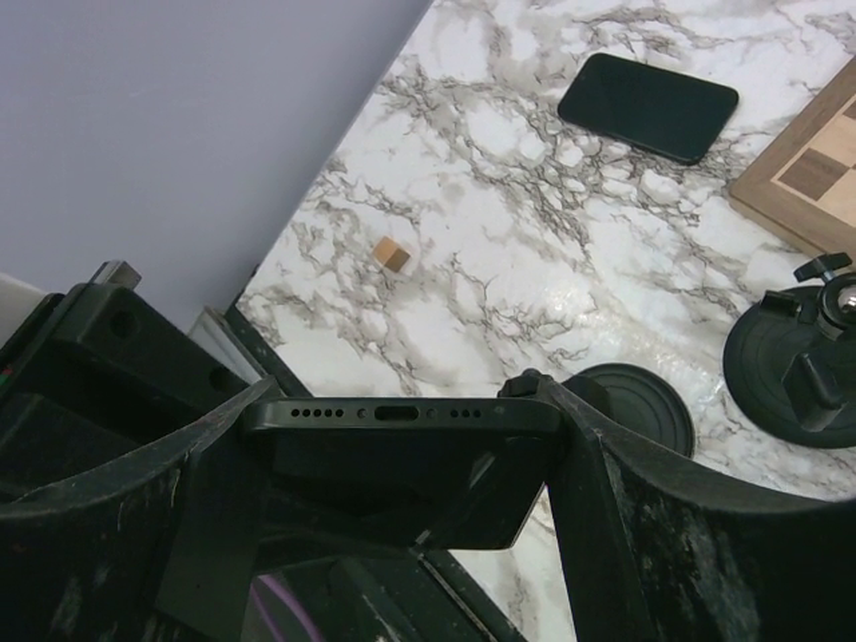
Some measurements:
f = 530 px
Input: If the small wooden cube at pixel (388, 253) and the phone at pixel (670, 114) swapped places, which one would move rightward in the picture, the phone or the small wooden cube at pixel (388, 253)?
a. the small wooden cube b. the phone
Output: a
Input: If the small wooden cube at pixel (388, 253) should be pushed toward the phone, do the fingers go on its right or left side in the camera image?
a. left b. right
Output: a
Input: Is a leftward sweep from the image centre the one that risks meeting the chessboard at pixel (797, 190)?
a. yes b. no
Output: b
